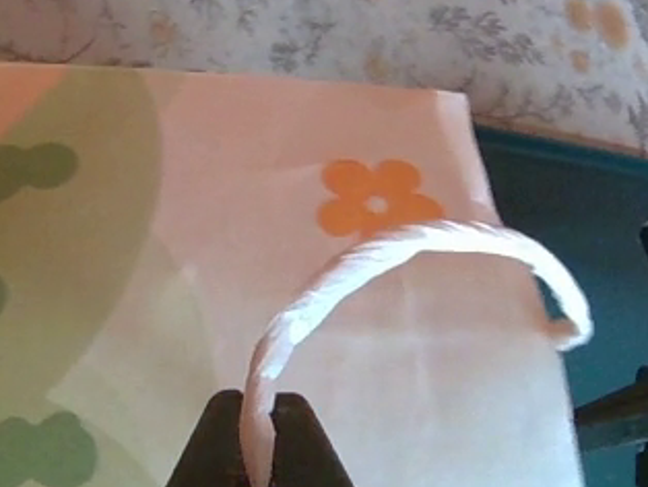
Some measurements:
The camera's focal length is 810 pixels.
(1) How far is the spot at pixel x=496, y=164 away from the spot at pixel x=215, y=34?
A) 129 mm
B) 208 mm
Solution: B) 208 mm
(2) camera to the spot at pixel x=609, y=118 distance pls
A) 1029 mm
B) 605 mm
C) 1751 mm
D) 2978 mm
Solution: B) 605 mm
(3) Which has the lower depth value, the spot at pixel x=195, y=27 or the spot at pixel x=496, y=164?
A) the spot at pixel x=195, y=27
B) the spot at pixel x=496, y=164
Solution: A) the spot at pixel x=195, y=27
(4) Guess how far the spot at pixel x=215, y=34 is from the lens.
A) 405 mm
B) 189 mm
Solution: A) 405 mm
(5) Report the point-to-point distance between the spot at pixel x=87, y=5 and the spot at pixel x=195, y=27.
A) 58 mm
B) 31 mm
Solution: A) 58 mm
